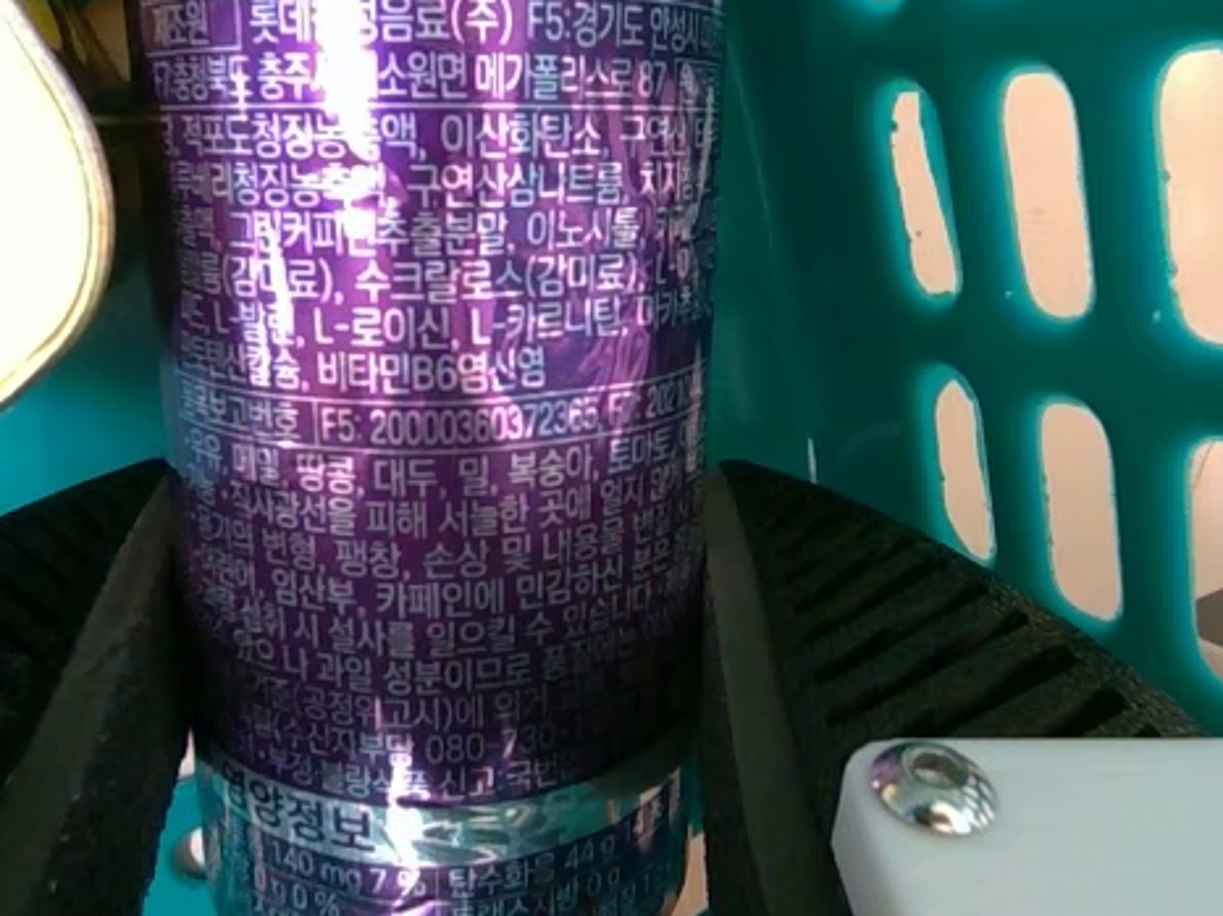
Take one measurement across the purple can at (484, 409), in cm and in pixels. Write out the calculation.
Actual size: about 5.3 cm
Opposite edges: (169, 409), (704, 409)
Apparent size = 704 - 169 = 535 px
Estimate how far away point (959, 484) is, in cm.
12.6
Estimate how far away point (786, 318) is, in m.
0.142
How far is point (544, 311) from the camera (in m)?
0.088
